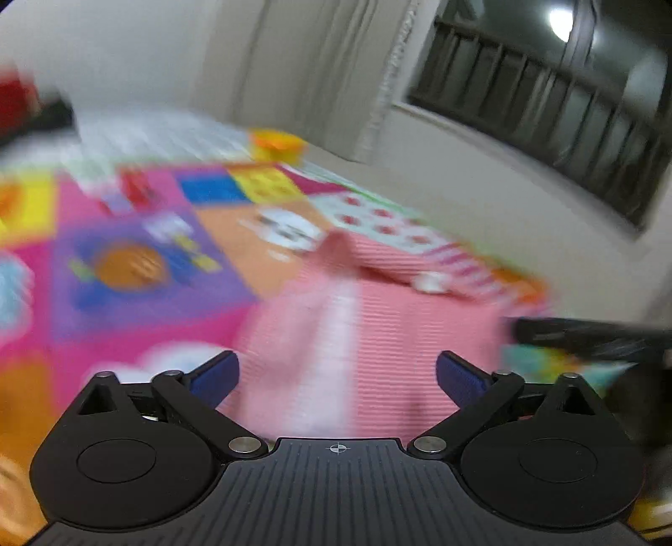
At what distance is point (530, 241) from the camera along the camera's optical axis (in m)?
1.236

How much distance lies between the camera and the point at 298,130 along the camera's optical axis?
1567 mm

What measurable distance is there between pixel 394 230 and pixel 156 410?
471 millimetres

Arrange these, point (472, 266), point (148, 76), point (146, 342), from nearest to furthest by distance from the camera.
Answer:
point (146, 342) < point (472, 266) < point (148, 76)

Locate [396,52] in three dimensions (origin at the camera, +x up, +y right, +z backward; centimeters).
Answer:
(107.4, 28.7, -119.7)

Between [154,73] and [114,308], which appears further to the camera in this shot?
[154,73]

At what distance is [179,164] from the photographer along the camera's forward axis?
460mm

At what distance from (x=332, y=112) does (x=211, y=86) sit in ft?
2.065

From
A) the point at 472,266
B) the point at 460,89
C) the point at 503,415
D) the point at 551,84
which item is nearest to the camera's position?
the point at 503,415

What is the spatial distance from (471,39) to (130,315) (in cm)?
173.6

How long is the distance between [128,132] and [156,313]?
2.279ft

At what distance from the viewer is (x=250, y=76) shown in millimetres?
1218

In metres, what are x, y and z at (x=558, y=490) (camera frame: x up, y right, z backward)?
(-0.040, 0.042, -0.038)

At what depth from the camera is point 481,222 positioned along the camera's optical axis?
1333 mm

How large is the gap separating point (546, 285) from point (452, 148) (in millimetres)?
996

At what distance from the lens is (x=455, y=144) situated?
4.207 feet

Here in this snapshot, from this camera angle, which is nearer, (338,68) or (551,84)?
(551,84)

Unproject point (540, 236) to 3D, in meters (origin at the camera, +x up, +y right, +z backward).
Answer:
(0.188, 0.924, -1.205)

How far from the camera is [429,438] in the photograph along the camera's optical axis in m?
0.063

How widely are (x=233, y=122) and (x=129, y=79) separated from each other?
1.903 ft

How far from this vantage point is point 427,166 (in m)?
1.384

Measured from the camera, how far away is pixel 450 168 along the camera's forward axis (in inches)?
52.53

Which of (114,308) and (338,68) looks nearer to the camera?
(114,308)
